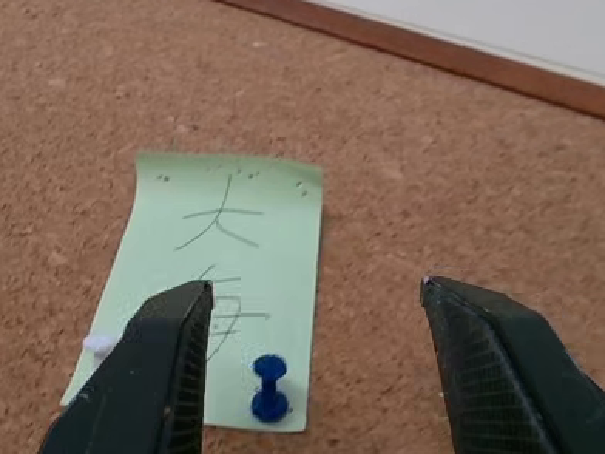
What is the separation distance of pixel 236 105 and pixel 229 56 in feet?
0.106

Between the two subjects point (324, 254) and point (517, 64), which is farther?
point (517, 64)

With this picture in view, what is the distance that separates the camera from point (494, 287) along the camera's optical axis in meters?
0.150

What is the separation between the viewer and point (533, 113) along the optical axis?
0.203 m

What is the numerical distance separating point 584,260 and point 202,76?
0.132m

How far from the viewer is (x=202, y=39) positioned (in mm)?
229

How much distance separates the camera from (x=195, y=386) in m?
0.087

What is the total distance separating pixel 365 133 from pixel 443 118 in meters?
0.028

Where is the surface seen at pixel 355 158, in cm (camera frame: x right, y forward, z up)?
(1.5, 18.2, 2.0)

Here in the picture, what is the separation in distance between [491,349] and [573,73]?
0.202m

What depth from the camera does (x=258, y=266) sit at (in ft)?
0.489

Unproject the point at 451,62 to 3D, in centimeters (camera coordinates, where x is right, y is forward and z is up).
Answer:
(5.2, 22.2, 5.8)

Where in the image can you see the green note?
[221,284]

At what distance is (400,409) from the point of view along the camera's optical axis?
0.409 feet

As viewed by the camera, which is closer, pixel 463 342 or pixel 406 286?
pixel 463 342

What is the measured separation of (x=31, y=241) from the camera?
15.1cm

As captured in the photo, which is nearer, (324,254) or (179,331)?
(179,331)

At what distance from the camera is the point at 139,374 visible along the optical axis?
0.071m
